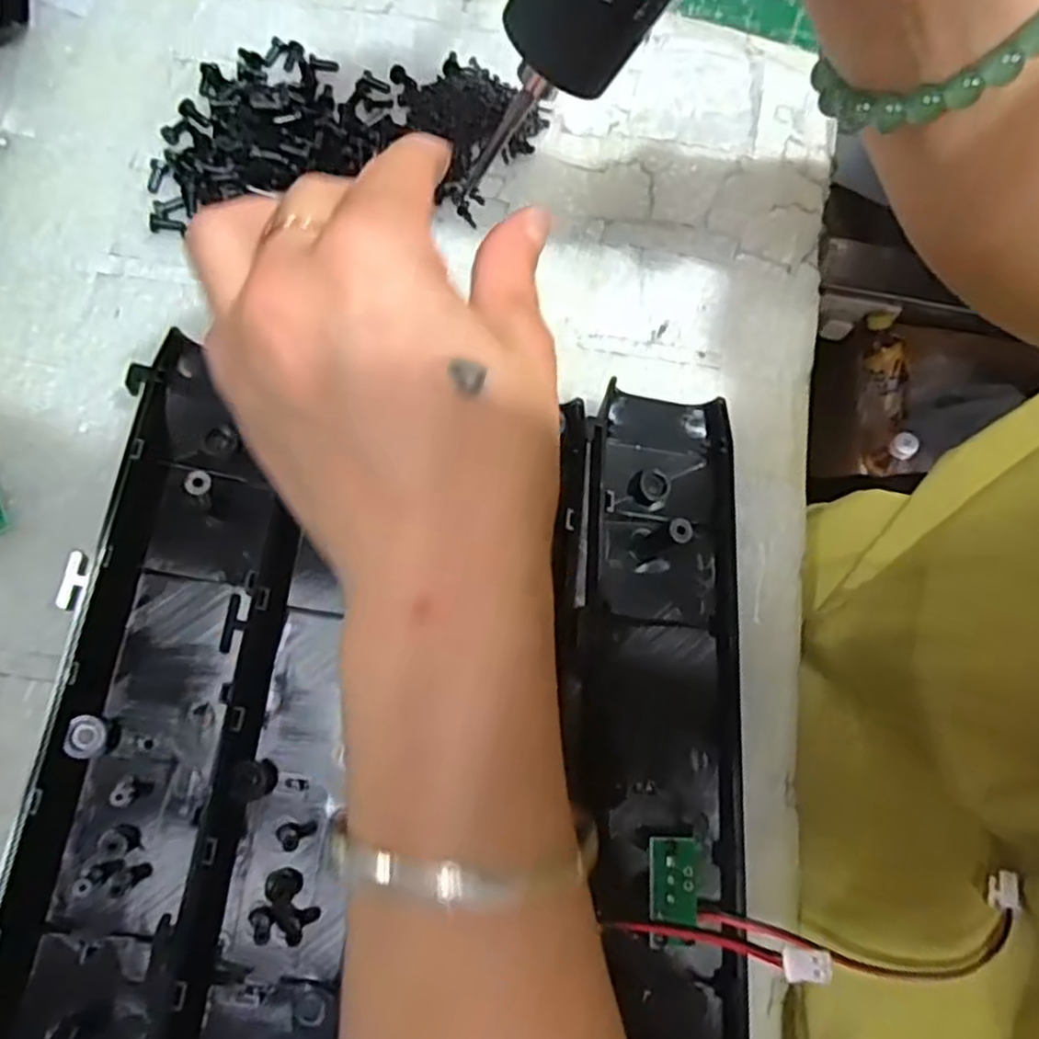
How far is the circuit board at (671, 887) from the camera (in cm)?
21.9
